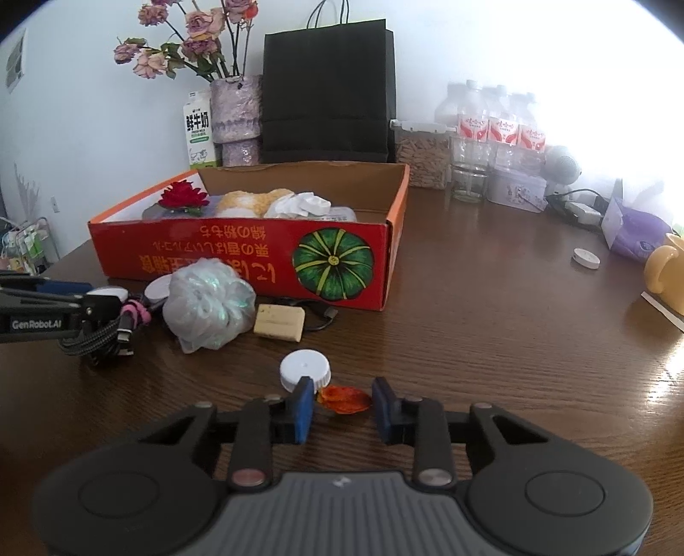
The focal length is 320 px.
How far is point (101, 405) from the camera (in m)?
0.164
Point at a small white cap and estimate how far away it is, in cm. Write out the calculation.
Position in the image: (300, 363)
Edges: (280, 371), (330, 370)
Apparent span = √((330 − 280)² + (371 − 370)²) = 50 px
True span ≈ 2.9 cm
Depth = focal length × true span ÷ apparent span = 320 × 2.9 ÷ 50 = 18.6 cm
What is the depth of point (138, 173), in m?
0.832
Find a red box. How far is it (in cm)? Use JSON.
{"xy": [340, 263], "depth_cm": 22.3}
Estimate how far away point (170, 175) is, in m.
0.811
